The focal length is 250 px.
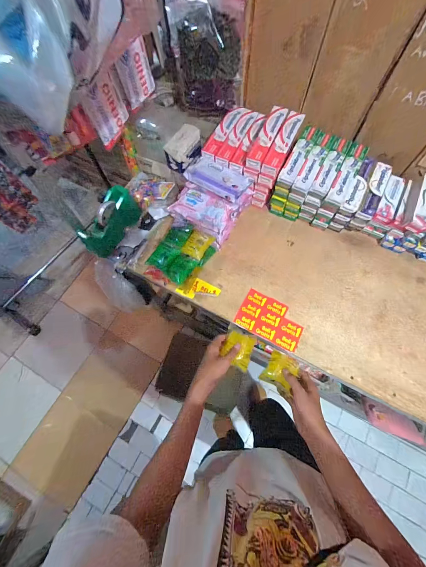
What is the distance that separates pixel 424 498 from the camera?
114.3cm

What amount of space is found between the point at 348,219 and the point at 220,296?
42.8 centimetres

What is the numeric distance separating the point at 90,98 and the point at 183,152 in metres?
0.31

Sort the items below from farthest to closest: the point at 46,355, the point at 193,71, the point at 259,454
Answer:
1. the point at 46,355
2. the point at 193,71
3. the point at 259,454

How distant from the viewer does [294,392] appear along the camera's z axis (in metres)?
0.52

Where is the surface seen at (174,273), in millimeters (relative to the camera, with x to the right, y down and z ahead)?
(-107, -28, 671)

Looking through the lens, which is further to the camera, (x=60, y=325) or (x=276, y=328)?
(x=60, y=325)

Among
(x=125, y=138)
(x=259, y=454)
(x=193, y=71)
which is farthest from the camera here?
(x=125, y=138)

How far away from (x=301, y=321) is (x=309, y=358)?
0.10 meters

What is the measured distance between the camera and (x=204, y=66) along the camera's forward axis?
0.63 m

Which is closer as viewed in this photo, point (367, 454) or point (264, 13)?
point (264, 13)

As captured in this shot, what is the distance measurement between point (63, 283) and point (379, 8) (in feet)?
6.08

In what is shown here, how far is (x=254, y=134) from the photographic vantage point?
73.5cm

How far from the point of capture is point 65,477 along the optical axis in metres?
1.24

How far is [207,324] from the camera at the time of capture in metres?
1.35

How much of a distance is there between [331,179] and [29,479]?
1.83 m

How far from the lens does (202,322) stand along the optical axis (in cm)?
135.8

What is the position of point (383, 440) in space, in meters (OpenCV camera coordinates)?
(0.855, 0.790, 1.234)

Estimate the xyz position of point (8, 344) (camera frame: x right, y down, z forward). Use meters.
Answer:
(-1.201, 0.360, 1.440)

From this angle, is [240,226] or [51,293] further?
[51,293]

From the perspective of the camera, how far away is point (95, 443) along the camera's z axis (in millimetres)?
1334

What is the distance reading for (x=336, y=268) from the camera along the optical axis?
2.389 feet

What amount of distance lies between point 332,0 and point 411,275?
0.72m
